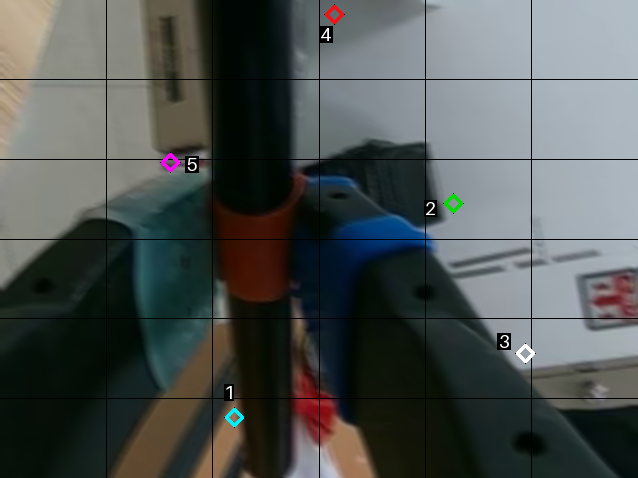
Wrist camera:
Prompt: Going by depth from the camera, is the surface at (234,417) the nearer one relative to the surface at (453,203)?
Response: yes

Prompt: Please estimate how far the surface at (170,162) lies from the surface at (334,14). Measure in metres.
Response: 0.73 metres

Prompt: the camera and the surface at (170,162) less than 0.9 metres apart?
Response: no

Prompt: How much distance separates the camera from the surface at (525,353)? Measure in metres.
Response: 2.26 metres

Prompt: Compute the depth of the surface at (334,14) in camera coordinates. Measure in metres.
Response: 2.25 metres

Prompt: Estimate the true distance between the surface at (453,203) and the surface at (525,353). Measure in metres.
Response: 0.49 metres

